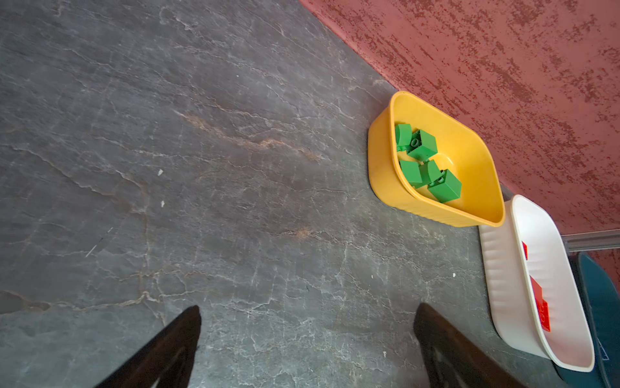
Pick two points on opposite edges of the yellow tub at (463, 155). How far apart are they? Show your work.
Actual size ≈ 25.6 cm
Edges: (368, 131), (504, 211)
Size in pixels = √((504 − 368)² + (211 − 131)²) = 158 px
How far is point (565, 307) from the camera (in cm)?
38.4
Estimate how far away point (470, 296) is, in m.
0.356
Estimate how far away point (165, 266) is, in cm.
18.9
